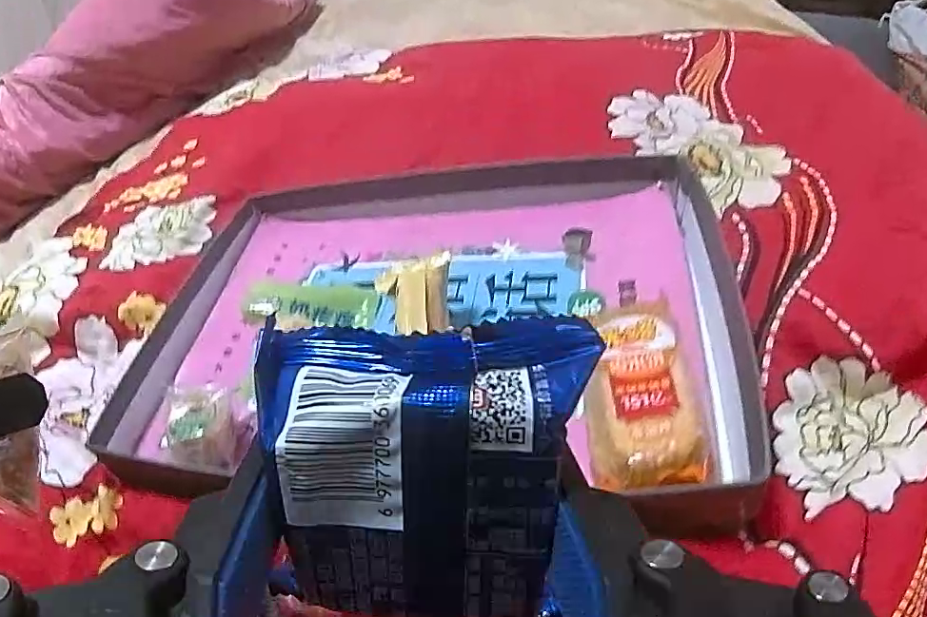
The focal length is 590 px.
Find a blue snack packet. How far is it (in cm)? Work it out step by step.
Position in the image: (418, 472)
Endpoints: (273, 472), (560, 472)
Apparent size = 560 − 273 = 287 px
Actual size ≈ 4.8 cm
Depth = focal length × actual size / apparent size = 590 × 4.8 / 287 = 9.9 cm
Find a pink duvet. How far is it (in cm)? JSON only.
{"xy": [114, 94], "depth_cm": 73.0}
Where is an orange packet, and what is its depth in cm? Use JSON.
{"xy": [645, 414], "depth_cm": 20.4}
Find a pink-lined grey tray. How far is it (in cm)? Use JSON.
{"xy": [724, 275], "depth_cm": 25.1}
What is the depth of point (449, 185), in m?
0.379
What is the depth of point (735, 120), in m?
0.422
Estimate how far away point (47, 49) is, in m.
0.691
